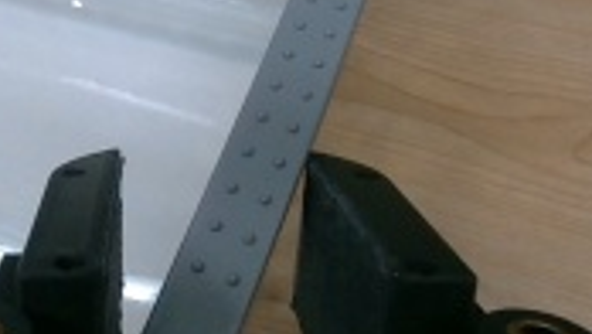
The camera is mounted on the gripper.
Query: From where the camera stands, is the point at (280,172) or the point at (546,172) closer?
Result: The point at (280,172)
Query: Camera-to-grey strip at (260,175) range? Roughly is fine.
Result: ~4 inches
Query: The point at (426,250) — depth? Roughly is fine.
Result: ~3 inches
Query: Is the separation between the point at (583,131) and the camera under 6 inches? Return a boolean.
Result: False
Query: Can you tell how far the point at (515,120) is from the camera? Roughly is fine.
Result: ~8 inches
